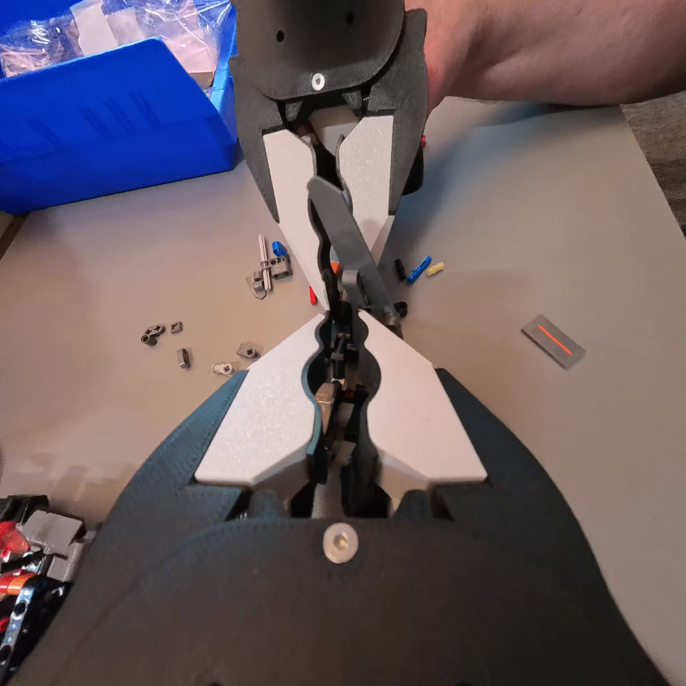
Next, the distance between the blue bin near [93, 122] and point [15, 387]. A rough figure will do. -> 222 mm.
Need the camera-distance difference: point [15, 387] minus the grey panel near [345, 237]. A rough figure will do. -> 103 mm.
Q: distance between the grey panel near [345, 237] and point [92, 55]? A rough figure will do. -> 238 mm.
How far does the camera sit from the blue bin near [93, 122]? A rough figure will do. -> 236 mm.
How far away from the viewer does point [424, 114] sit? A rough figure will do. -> 123 mm.
